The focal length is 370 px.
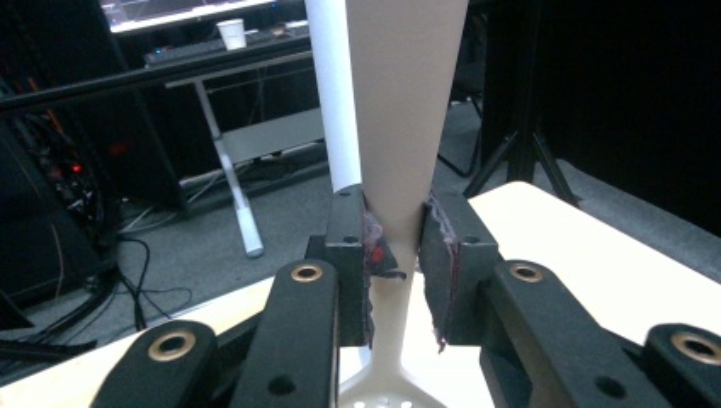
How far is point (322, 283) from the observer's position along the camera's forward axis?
69 mm

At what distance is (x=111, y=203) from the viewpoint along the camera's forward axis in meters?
1.662

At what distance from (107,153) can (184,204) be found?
1.301 ft

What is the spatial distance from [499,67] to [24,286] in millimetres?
1863

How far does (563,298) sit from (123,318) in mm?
1434

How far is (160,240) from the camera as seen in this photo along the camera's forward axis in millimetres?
1542

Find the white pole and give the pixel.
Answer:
[330,94]

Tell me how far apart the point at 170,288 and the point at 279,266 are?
15.17 inches

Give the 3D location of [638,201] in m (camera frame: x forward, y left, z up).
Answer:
(1.526, -1.158, 0.012)

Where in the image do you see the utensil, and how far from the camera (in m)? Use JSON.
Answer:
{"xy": [408, 102], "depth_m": 0.074}

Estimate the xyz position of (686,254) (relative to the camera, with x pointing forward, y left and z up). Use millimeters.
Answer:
(1272, -1130, -173)

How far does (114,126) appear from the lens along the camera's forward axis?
1.530 meters

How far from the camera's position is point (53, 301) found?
4.223 ft

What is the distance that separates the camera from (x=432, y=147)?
82 mm

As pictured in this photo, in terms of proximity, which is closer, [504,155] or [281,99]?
[504,155]

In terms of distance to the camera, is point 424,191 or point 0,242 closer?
point 424,191

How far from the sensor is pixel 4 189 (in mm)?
1095

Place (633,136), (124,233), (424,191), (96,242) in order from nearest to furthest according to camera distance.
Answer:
1. (424,191)
2. (96,242)
3. (633,136)
4. (124,233)

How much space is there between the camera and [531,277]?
0.072 meters
